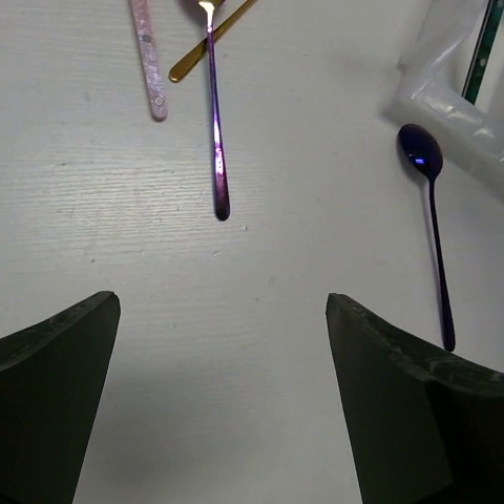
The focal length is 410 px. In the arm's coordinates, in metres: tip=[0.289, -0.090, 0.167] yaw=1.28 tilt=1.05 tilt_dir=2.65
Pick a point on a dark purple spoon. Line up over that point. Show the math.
Dark purple spoon: pixel (419, 146)
Going straight down, the gripper lands at: (158, 305)
Gap right in the picture: about 0.221 m
Gap up in the picture: about 0.139 m
Picture right, in the arm's axes = (cos(yaw), sin(yaw)) = (cos(1.28), sin(1.28)) = (0.287, 0.958)
Picture up, in the arm's axes = (-sin(yaw), cos(yaw)) = (-0.958, 0.287)
Move = gap right * picture right + gap up * picture up = 0.221 * (0.287, 0.958) + 0.139 * (-0.958, 0.287) = (-0.070, 0.252) m
Goal = tip + move = (0.289, -0.090) + (-0.070, 0.252) = (0.219, 0.162) m
Distance to move = sqrt((-0.070)^2 + 0.252^2) = 0.262 m
Lined up before moving (within 0.02 m)? 0.262 >= 0.02, so no
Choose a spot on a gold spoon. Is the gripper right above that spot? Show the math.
Gold spoon: pixel (188, 62)
Going straight down, the gripper lands at: (158, 305)
Gap right in the picture: about 0.016 m
Gap up in the picture: about 0.183 m
Picture right, in the arm's axes = (cos(yaw), sin(yaw)) = (cos(1.28), sin(1.28)) = (0.287, 0.958)
Picture up, in the arm's axes = (-sin(yaw), cos(yaw)) = (-0.958, 0.287)
Move = gap right * picture right + gap up * picture up = 0.016 * (0.287, 0.958) + 0.183 * (-0.958, 0.287) = (-0.171, 0.068) m
Goal = tip + move = (0.289, -0.090) + (-0.171, 0.068) = (0.118, -0.022) m
Distance to move = sqrt((-0.171)^2 + 0.068^2) = 0.184 m
Lined up (within 0.02 m)? 0.184 >= 0.02, so no
